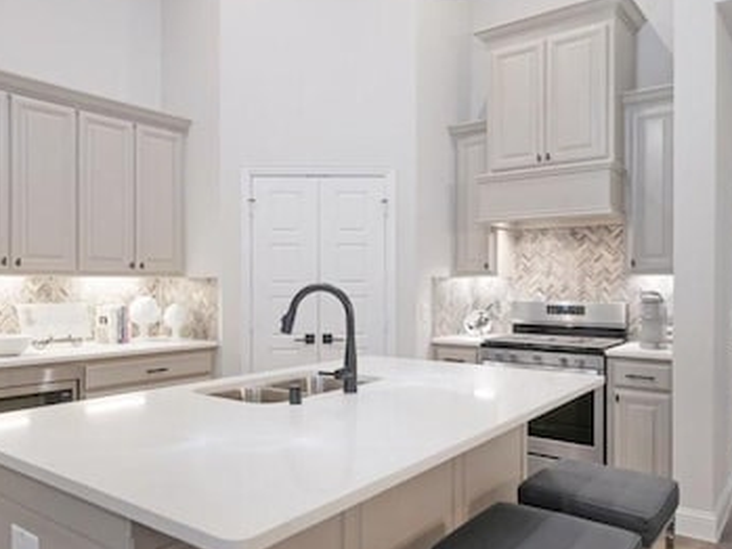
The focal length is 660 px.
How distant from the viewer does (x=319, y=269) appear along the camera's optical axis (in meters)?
4.52

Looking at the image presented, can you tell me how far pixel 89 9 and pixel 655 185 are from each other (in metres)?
3.91

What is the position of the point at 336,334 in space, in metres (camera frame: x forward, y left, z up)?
(4.55, 0.22, -0.41)

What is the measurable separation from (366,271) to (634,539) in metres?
2.87

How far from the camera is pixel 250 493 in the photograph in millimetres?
1193

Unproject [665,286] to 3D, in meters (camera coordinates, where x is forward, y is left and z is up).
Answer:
(4.69, -1.97, -0.08)

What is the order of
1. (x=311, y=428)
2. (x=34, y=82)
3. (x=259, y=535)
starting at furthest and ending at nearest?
(x=34, y=82) > (x=311, y=428) > (x=259, y=535)

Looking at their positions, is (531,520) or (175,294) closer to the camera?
(531,520)

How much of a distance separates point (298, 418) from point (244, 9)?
3.58 metres

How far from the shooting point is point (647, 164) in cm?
434

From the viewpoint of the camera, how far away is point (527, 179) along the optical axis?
4.55m

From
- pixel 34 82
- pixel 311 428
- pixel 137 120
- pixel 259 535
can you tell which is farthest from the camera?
pixel 137 120

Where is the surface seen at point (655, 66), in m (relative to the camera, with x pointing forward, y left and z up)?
(4.69, -1.90, 1.39)

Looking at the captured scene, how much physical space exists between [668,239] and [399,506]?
300 centimetres

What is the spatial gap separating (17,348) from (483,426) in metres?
2.66

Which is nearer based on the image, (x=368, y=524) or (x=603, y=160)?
(x=368, y=524)

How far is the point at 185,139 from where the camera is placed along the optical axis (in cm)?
467

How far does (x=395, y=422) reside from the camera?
1808mm

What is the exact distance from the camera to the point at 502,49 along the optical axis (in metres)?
4.65

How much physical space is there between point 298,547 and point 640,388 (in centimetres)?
284

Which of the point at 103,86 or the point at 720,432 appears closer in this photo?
the point at 720,432

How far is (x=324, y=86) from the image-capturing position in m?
4.60

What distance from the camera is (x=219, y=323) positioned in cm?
447
